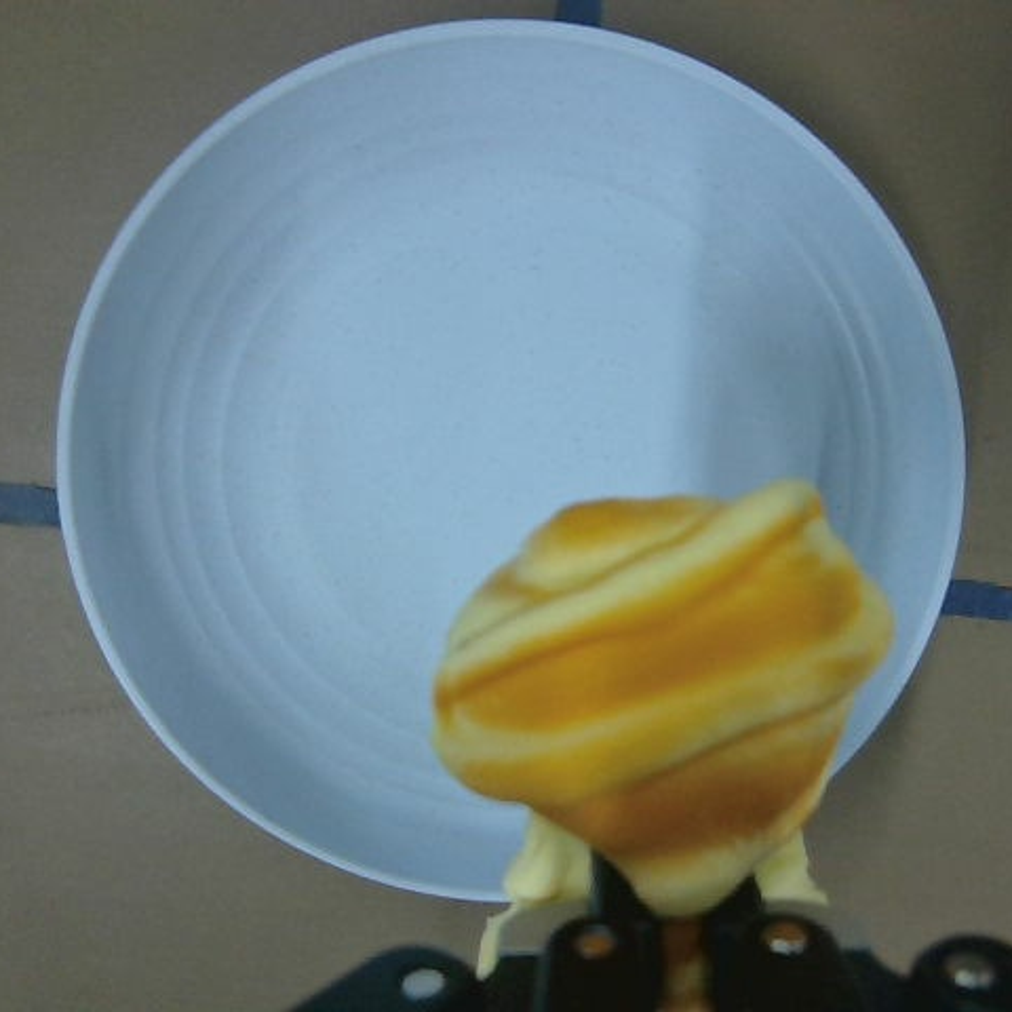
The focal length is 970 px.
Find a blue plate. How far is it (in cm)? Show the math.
Location: (439, 422)
Edges: (81, 604), (925, 284)
Size in pixels = √((925 − 81)² + (604 − 284)²) = 903 px
True size ≈ 19.7 cm
Depth = focal length × true size ÷ size in pixels = 970 × 19.7 ÷ 903 = 21.2 cm
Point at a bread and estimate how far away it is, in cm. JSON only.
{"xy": [667, 698], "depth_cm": 11.6}
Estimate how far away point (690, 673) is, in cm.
11.7
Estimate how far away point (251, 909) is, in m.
0.27
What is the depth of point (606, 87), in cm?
20.5
